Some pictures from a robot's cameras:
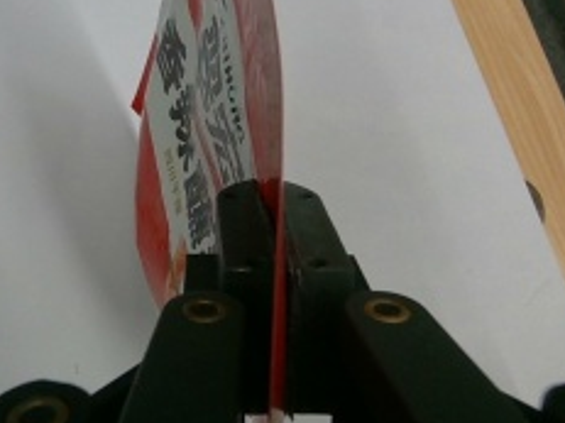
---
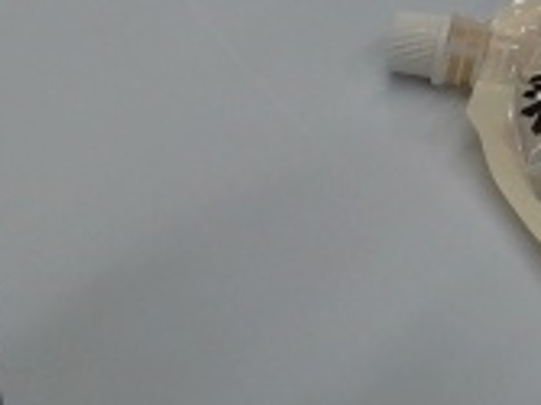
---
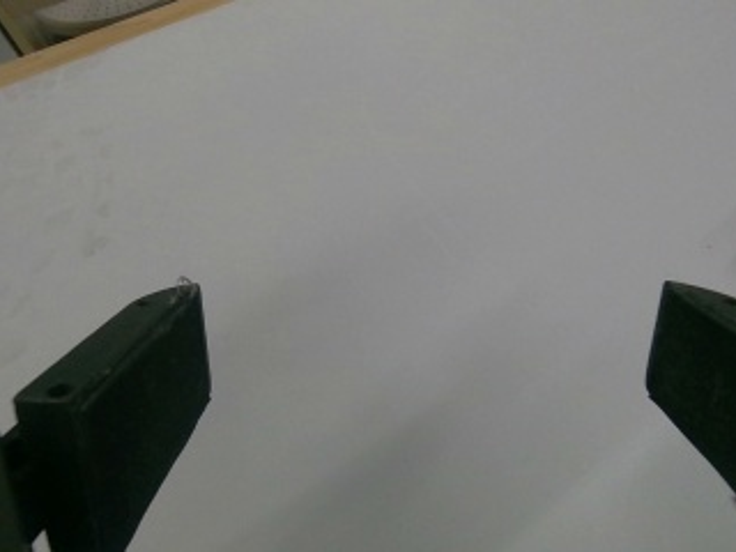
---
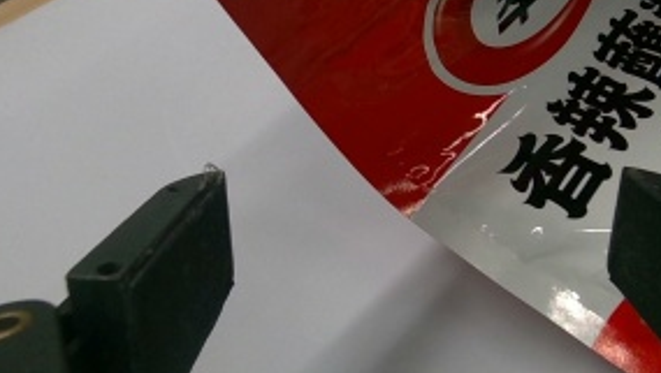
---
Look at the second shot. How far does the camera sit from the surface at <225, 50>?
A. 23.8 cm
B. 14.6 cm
A
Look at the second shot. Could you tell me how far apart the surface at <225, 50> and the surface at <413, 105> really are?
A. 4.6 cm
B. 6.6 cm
B
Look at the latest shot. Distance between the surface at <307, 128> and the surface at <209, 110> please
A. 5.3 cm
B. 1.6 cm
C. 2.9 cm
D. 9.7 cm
A
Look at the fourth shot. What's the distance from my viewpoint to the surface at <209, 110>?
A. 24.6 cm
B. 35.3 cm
A
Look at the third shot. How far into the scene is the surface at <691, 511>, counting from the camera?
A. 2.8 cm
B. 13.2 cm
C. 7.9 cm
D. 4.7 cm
B
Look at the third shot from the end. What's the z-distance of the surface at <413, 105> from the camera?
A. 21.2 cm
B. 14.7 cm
A
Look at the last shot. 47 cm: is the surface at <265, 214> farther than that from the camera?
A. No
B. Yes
A
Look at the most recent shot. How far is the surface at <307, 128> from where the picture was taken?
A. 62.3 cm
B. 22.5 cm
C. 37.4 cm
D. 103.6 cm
B
